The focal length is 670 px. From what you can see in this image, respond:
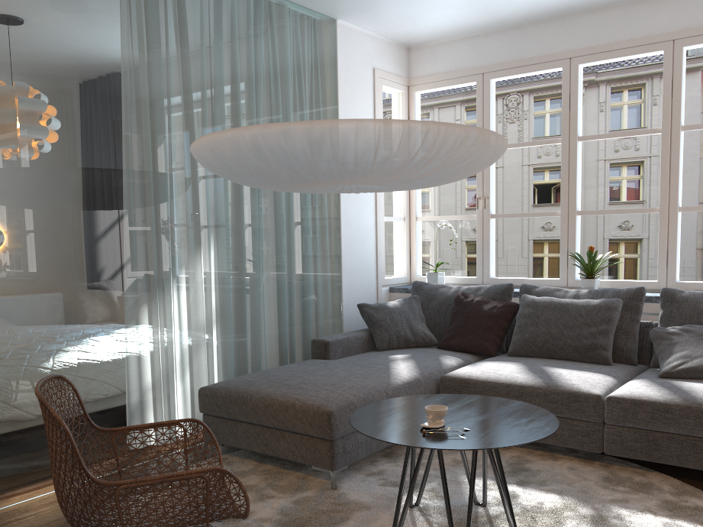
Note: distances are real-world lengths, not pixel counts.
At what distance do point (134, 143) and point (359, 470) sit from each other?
2.10 m

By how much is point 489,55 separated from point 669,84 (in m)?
1.37

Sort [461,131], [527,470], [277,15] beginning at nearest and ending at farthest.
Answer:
[461,131], [527,470], [277,15]

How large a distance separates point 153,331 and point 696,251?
5731 cm

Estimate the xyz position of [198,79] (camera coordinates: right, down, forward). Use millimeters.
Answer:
(-882, -1062, 4007)

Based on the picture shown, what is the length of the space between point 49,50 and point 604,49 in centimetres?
354

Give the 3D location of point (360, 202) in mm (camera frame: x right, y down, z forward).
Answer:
(71, -471, 5255)

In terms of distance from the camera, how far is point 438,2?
469cm

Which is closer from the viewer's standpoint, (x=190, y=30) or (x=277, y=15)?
(x=190, y=30)

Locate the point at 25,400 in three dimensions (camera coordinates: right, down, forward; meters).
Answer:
(-1.54, 0.65, 3.17)

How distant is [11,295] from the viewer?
313cm

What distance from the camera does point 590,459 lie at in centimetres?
354

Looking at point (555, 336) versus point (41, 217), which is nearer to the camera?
point (41, 217)

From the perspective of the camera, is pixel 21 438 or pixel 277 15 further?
pixel 277 15

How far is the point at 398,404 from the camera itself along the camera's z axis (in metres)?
2.97

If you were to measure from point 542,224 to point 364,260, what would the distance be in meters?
59.5

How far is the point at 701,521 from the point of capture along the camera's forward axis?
2.73 meters

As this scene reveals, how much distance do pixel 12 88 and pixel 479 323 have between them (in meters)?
3.00

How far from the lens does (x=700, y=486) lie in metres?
3.14

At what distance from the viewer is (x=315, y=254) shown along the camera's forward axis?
4833mm

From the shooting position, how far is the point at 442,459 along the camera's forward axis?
2564mm

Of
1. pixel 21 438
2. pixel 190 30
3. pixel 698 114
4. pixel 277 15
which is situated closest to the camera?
pixel 21 438

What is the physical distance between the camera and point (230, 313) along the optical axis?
13.8 feet
